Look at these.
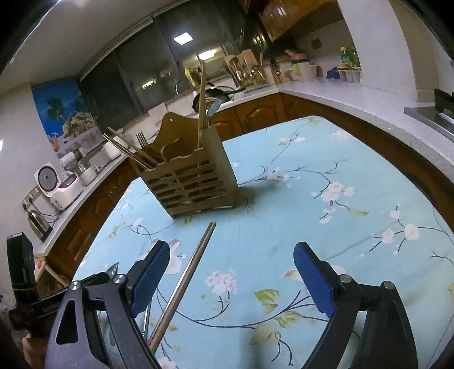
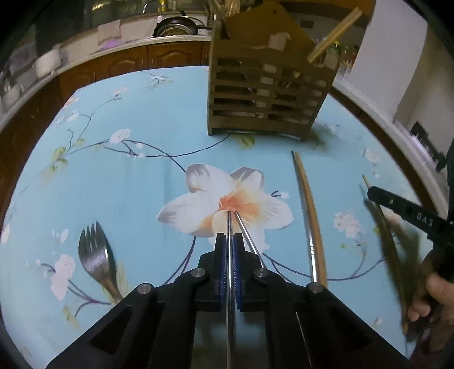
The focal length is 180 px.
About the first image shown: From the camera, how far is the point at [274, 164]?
365mm
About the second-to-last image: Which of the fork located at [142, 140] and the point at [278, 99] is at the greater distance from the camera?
the point at [278, 99]
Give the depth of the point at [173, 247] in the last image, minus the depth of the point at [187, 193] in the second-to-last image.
-177mm
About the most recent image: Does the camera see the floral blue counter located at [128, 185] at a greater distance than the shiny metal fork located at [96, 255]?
yes
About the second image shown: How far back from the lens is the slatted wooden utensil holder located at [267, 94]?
187mm
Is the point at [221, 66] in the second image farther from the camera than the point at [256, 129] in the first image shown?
no
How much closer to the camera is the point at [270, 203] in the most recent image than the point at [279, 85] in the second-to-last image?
1111mm
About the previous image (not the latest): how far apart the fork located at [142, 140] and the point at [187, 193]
138mm
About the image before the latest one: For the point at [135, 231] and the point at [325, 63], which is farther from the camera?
the point at [325, 63]
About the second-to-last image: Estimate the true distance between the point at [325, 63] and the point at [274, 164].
1501mm
